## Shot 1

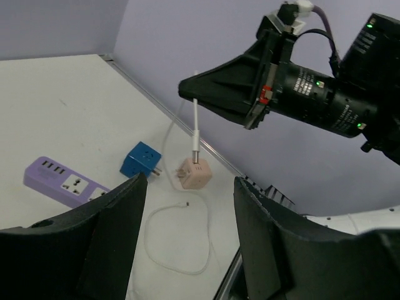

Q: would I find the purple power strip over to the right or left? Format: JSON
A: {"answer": "left"}
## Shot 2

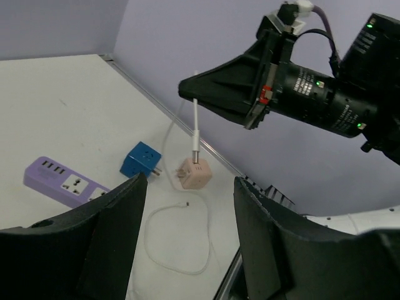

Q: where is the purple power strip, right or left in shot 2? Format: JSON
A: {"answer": "left"}
